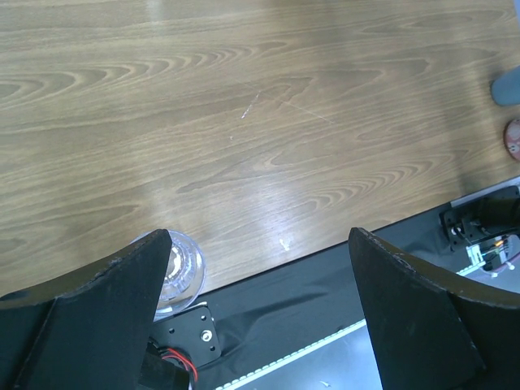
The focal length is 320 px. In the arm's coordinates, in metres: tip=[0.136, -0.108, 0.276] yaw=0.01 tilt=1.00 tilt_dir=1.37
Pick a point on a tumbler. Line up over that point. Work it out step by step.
Tumbler: pixel (180, 268)
Where the gripper would land: (195, 228)
Gap right in the image ≈ -0.018 m
Gap up in the image ≈ -0.050 m
Image right, in the arm's axes = (cos(yaw), sin(yaw)) = (cos(0.01), sin(0.01)) = (1.000, 0.010)
Image up, in the arm's axes = (-sin(yaw), cos(yaw)) = (-0.010, 1.000)
Move = gap right × image right + gap up × image up = -0.018 × (1.000, 0.010) + (-0.050) × (-0.010, 1.000) = (-0.017, -0.050) m
Target = tip + move = (0.136, -0.108) + (-0.017, -0.050) = (0.119, -0.158) m
Distance to move = √((-0.017)² + (-0.050)²) = 0.053 m
Lined up before the move (within 0.02 m)? 0.053 ≥ 0.02, so no
